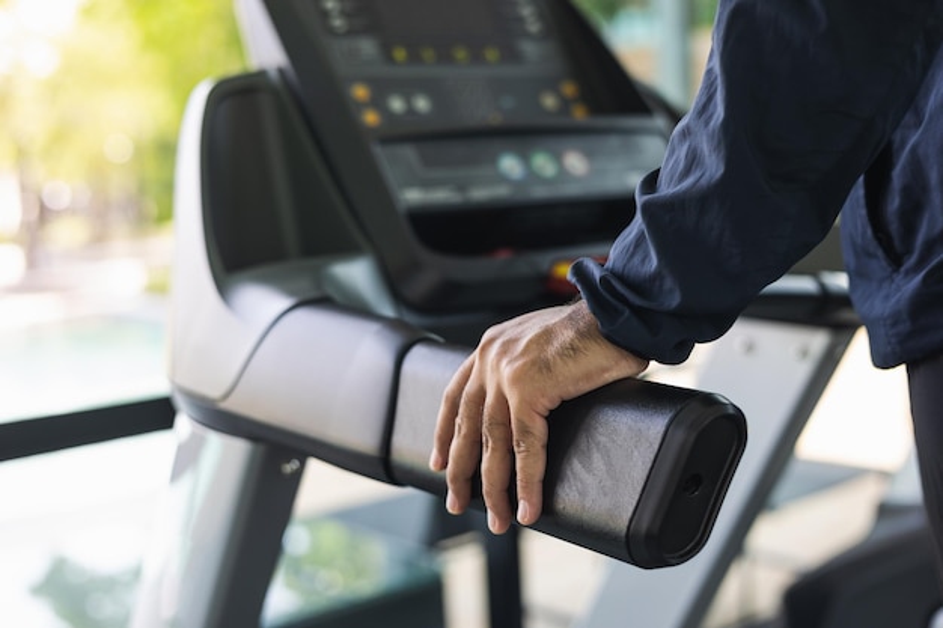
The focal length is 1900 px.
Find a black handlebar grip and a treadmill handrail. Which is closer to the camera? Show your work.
Black handlebar grip: at (598, 460), depth ≈ 117.7 cm
Treadmill handrail: at (392, 410), depth ≈ 136.1 cm
Depths: 117.7 < 136.1
Closer to the camera: black handlebar grip
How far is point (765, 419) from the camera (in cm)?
201.6
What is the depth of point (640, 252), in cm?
120.6
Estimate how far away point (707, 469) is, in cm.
115.9
